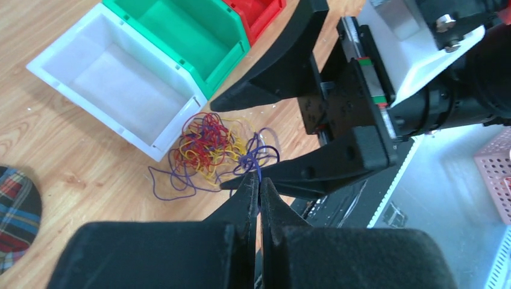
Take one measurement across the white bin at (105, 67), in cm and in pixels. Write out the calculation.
True size ≈ 11.9 cm
Opposite edges: (92, 115), (149, 42)
Size in the image = √((149 - 92)² + (115 - 42)²) = 93 px
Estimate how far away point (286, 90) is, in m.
0.218
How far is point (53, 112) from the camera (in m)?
0.366
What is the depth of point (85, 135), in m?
0.376
